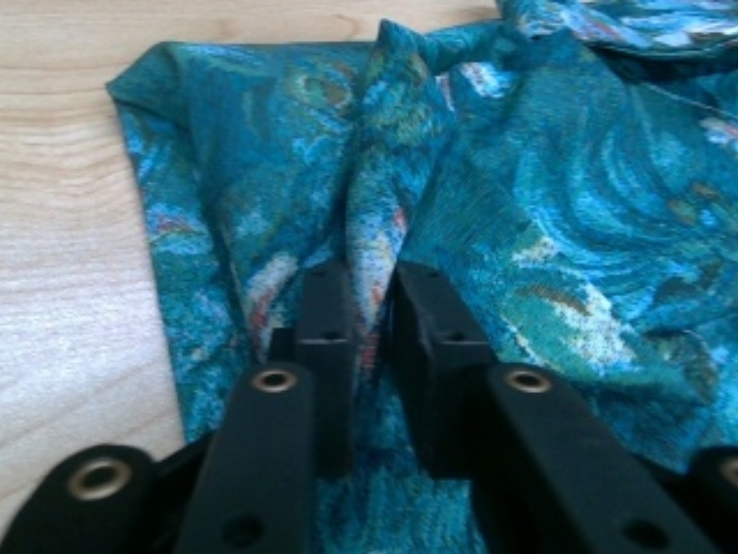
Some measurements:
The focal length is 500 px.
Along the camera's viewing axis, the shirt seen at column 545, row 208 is 0.128 meters out.
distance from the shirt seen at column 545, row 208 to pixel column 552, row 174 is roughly 0.013 meters
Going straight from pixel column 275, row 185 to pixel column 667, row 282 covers 0.095 meters.
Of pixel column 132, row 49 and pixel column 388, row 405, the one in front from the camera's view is pixel column 388, row 405.
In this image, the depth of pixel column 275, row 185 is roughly 0.100 meters.
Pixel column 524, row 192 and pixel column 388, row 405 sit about 0.067 meters from each other.
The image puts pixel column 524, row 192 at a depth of 0.128 meters.
